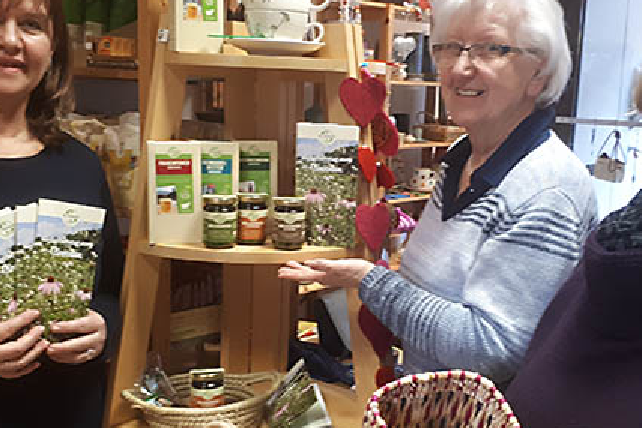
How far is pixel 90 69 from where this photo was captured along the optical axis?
2081mm

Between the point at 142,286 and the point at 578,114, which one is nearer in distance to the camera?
the point at 142,286

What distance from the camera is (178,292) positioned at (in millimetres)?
1965

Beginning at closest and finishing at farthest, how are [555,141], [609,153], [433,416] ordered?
1. [433,416]
2. [555,141]
3. [609,153]

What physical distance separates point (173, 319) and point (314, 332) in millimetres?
663

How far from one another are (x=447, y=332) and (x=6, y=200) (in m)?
0.80

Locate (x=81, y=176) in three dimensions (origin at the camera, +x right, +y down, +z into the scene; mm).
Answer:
(-453, -70, 1575)

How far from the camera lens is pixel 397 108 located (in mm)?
5528

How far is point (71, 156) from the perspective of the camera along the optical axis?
1.58m

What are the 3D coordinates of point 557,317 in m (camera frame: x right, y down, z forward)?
(0.38, 0.17, 1.31)

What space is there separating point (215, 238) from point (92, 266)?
23 centimetres

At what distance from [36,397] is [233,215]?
0.49 m

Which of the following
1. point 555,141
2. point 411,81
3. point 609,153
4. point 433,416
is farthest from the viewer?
point 609,153

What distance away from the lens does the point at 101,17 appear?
6.65 ft

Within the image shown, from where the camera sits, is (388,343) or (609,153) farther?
(609,153)

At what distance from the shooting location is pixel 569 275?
1.41 meters

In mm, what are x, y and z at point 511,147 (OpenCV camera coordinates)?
(358, -123, 1528)

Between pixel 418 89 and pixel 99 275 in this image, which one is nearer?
pixel 99 275

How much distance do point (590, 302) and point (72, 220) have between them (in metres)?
0.86

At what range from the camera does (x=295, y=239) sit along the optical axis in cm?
158

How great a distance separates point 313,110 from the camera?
2469 millimetres

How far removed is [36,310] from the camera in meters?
1.41

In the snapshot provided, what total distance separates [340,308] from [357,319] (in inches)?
21.7
